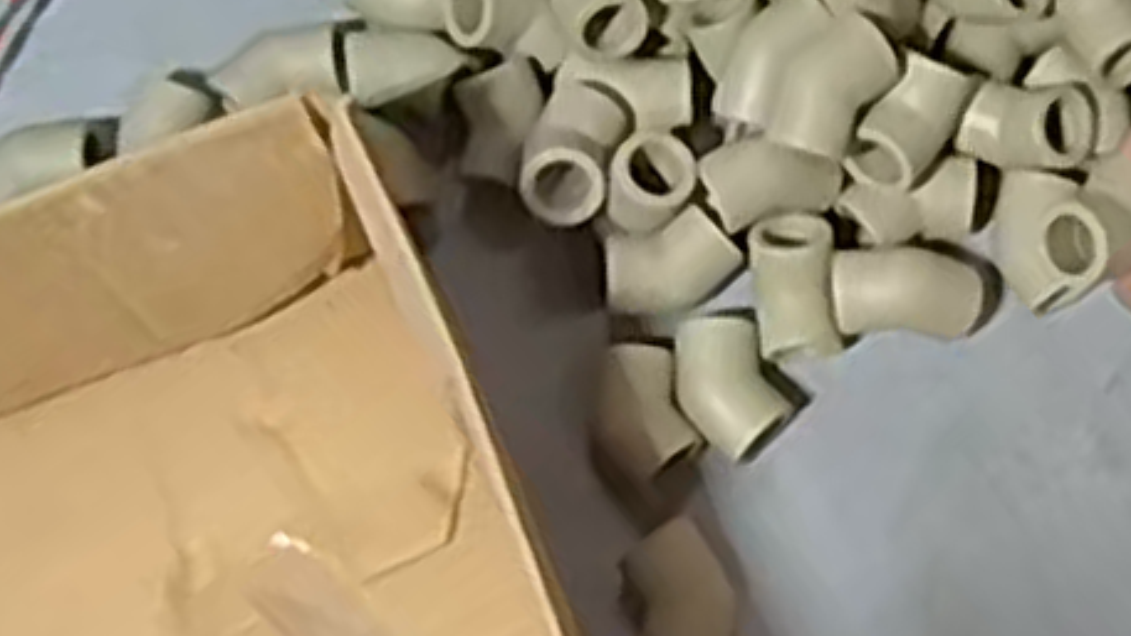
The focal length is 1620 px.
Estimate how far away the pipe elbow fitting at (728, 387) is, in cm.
55.5
